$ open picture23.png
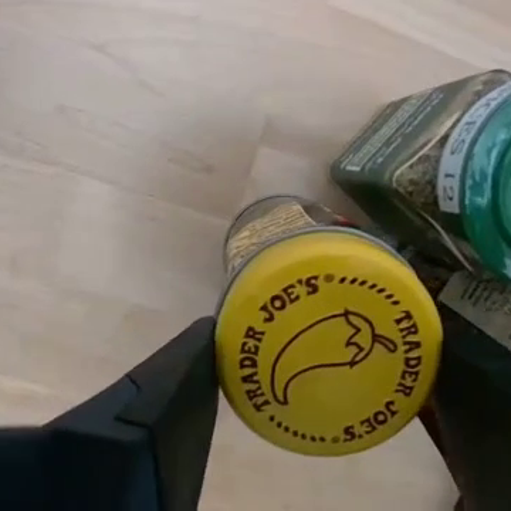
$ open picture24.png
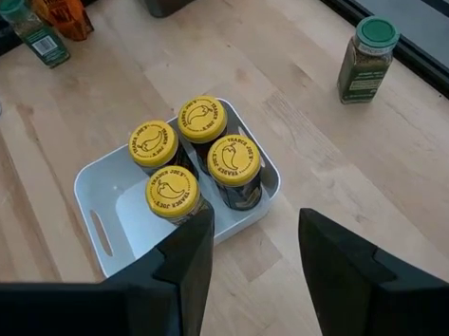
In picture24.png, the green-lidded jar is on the left.
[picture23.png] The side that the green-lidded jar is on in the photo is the right.
